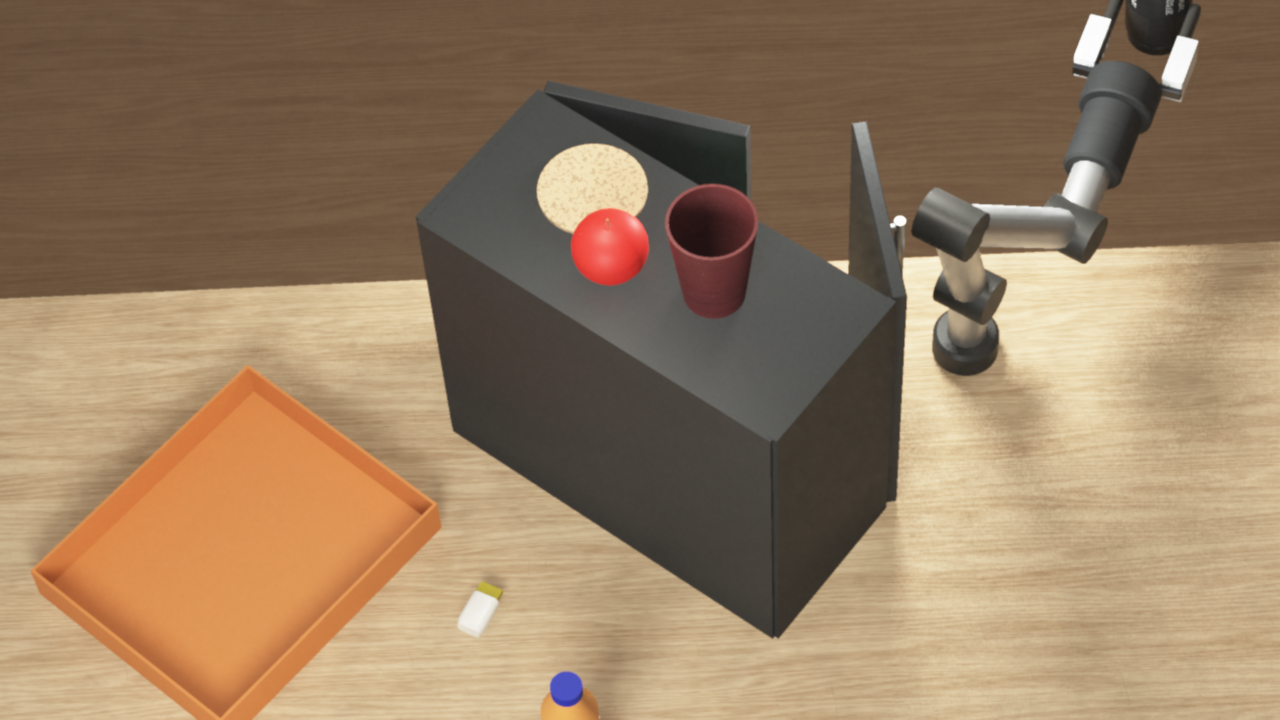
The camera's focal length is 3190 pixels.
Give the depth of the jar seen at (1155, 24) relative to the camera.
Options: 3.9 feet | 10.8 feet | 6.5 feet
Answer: 10.8 feet
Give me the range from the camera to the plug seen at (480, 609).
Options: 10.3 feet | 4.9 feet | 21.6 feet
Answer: 10.3 feet
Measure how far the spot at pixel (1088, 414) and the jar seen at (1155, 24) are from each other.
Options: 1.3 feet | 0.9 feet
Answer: 1.3 feet
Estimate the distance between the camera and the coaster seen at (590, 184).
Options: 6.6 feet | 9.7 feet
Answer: 9.7 feet
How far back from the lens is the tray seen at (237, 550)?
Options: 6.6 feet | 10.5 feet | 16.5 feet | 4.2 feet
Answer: 10.5 feet
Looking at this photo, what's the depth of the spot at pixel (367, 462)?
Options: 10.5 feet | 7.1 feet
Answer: 10.5 feet
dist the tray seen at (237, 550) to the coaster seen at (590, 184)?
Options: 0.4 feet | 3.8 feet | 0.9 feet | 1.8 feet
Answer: 1.8 feet
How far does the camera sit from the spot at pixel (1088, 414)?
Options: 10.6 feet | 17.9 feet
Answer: 10.6 feet
